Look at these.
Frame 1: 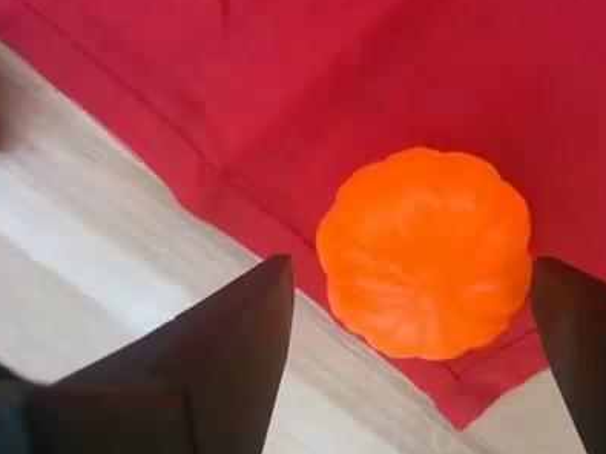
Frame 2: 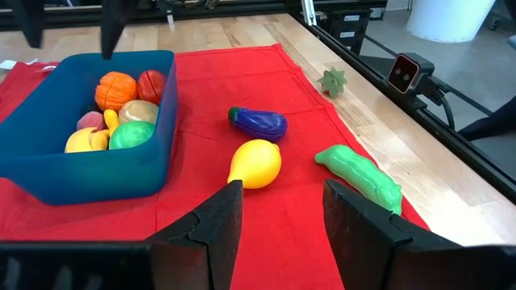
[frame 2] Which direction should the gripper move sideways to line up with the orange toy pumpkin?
Left.

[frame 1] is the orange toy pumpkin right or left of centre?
Right.

